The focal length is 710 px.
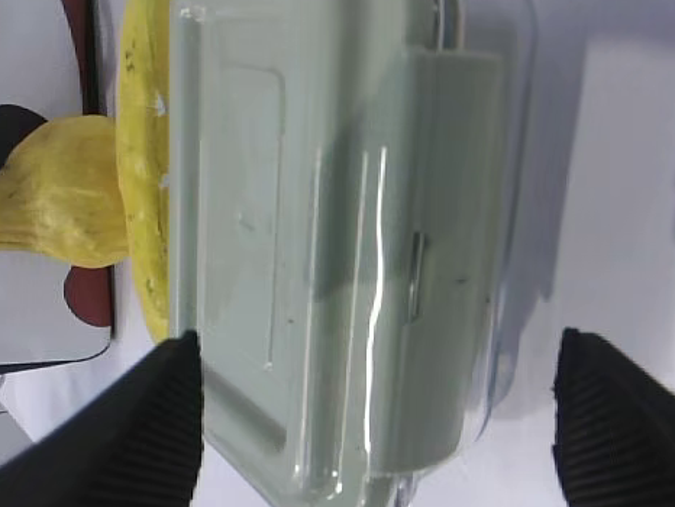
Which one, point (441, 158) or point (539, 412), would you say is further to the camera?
point (539, 412)

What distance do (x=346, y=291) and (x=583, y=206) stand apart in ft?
0.203

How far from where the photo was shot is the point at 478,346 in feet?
0.537

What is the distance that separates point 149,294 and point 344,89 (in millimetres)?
176

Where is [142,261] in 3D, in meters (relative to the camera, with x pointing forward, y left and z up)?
(0.289, 0.077, -0.003)

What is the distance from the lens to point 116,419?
9.1 centimetres

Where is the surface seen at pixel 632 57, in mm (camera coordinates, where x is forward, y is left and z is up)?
(149, -63, 42)

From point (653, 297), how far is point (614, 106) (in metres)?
0.043

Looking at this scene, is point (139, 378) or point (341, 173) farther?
point (341, 173)

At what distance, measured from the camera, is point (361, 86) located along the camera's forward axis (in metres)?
0.133

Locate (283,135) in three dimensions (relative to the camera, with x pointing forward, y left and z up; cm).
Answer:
(15.3, 1.2, 2.5)

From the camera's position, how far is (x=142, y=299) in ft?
0.967

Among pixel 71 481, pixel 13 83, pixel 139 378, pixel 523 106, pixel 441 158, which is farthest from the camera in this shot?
pixel 13 83

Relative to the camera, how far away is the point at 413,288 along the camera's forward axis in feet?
0.459

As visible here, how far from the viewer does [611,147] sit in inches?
6.12

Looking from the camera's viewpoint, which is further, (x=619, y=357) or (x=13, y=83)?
(x=13, y=83)

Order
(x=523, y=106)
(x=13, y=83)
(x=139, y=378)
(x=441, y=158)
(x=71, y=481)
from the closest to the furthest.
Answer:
1. (x=71, y=481)
2. (x=139, y=378)
3. (x=441, y=158)
4. (x=523, y=106)
5. (x=13, y=83)

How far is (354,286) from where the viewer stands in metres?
0.143

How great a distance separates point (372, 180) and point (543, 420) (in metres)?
0.086

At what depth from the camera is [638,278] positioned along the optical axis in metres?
0.155

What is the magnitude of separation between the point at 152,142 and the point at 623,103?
0.190m

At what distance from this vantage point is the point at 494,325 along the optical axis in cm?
19.1

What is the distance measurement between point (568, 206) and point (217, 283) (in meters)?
0.090
